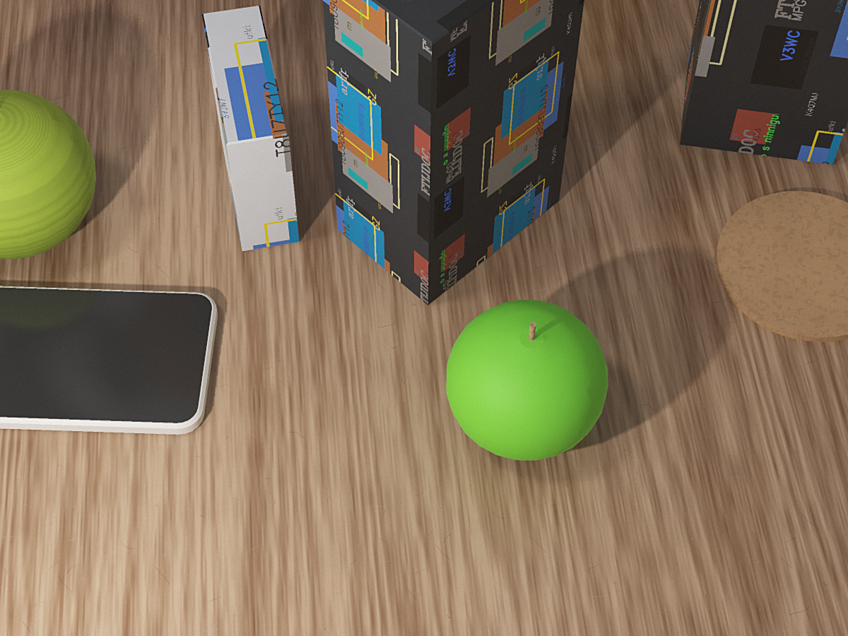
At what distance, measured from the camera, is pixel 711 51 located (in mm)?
728

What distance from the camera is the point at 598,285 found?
0.734 meters

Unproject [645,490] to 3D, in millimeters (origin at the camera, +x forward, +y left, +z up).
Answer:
(671, -98, -76)

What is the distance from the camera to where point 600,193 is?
0.767m

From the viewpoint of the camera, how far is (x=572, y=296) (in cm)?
73.1

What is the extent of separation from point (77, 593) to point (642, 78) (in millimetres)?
398

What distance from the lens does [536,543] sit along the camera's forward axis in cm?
65.6

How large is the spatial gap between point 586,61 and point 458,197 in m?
0.178

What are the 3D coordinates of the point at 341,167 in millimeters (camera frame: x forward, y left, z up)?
(706, 38, 70)

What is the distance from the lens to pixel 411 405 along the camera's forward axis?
695 millimetres

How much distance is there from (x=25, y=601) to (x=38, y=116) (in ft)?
0.727

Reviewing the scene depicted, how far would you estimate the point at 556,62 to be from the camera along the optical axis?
0.669 metres

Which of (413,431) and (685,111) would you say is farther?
(685,111)

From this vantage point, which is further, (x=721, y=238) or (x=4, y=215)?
(x=721, y=238)

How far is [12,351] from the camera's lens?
700 mm

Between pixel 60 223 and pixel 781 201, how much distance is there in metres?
0.352

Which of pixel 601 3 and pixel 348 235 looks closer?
pixel 348 235
